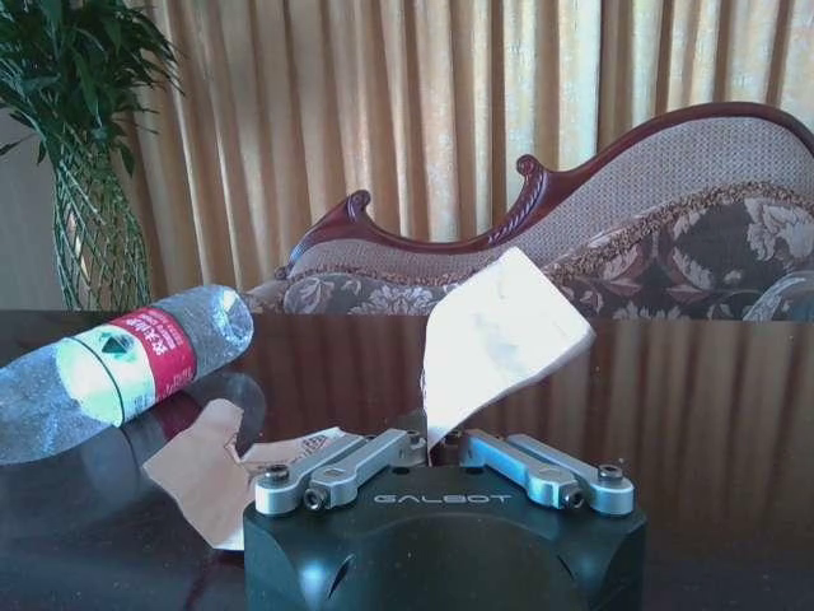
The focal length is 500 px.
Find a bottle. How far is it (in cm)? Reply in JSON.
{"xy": [92, 381], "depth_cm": 28.7}
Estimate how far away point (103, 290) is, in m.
1.926
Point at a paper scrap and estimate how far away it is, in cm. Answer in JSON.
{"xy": [199, 467], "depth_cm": 25.7}
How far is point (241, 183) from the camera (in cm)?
237.1
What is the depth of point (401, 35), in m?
2.018
